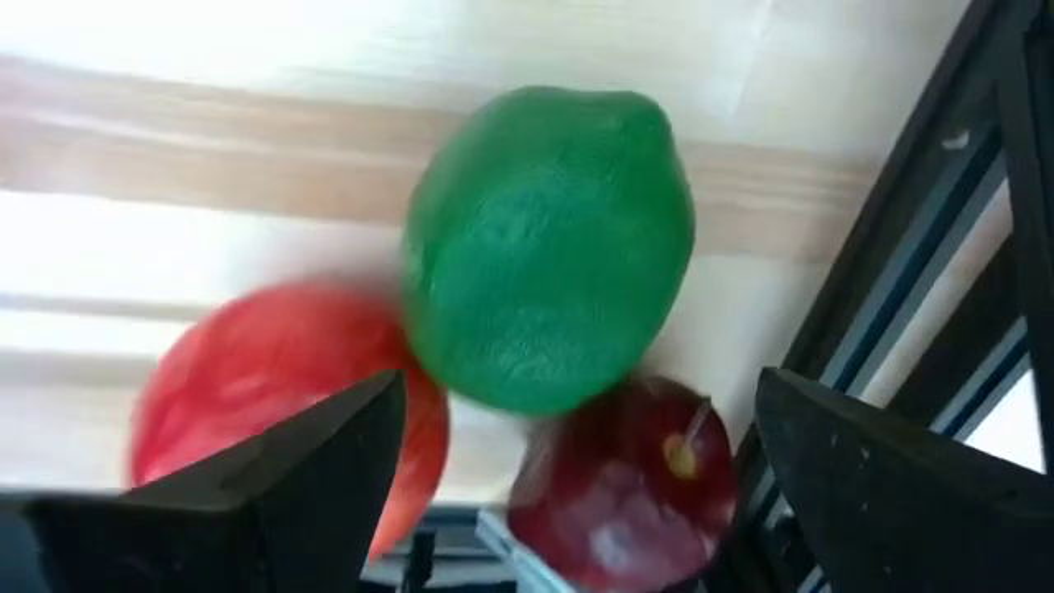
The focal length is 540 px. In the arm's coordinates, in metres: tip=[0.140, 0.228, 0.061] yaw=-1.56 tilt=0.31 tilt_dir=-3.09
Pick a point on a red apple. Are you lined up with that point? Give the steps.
Red apple: pixel (623, 488)
Where the gripper would land: (563, 216)
Error right in the picture ≈ 0.015 m
Error up in the picture ≈ -0.050 m
Picture right, in the arm's axes = (cos(yaw), sin(yaw)) = (cos(-1.56), sin(-1.56)) = (0.011, -1.000)
Picture up, in the arm's axes = (-sin(yaw), cos(yaw)) = (1.000, 0.011)
Move = error right × picture right + error up × picture up = 0.015 × (0.011, -1.000) + (-0.050) × (1.000, 0.011) = (-0.050, -0.016) m
Goal = tip + move = (0.140, 0.228) + (-0.050, -0.016) = (0.090, 0.212) m
Distance to move = √((-0.050)² + (-0.016)²) = 0.052 m
Lined up (within 0.02 m)? 0.052 ≥ 0.02, so no
